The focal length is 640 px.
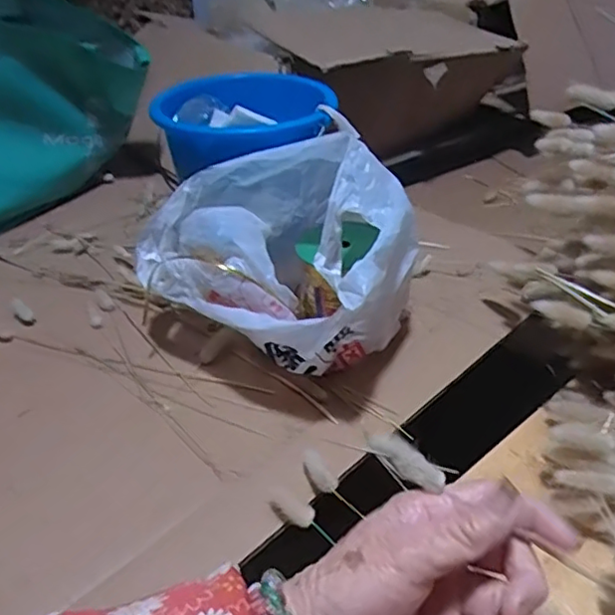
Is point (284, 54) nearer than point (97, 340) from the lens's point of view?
No

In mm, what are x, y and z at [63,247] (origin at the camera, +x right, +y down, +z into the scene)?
(-323, -80, 850)

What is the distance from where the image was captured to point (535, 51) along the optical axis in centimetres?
139.8

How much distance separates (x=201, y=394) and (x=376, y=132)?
64.5cm

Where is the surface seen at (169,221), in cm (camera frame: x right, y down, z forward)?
(-13.3, -8.3, 61.7)

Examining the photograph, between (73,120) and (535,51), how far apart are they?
1.009 m

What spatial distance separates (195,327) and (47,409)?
0.173m

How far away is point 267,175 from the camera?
0.642 m

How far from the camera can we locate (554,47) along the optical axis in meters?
1.389

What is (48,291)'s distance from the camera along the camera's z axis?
2.536 feet

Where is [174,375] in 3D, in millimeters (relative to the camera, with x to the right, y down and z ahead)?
(-132, 68, 635)

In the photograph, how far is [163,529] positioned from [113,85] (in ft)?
2.199

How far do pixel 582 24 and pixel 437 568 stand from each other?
4.627ft

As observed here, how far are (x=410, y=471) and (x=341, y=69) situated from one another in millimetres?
797

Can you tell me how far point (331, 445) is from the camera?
553 millimetres

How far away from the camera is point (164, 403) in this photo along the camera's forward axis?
1.988ft

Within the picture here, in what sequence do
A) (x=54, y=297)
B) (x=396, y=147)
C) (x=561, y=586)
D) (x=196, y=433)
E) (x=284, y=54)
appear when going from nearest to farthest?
(x=561, y=586) → (x=196, y=433) → (x=54, y=297) → (x=284, y=54) → (x=396, y=147)

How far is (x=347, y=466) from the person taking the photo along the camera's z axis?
1.754 ft

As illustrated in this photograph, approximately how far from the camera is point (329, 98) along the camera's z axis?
74.9 cm

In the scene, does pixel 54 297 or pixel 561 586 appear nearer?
pixel 561 586

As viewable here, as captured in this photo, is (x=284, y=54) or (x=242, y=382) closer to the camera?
(x=242, y=382)

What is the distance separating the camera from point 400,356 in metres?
0.656

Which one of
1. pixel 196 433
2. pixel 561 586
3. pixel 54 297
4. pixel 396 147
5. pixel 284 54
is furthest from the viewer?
pixel 396 147
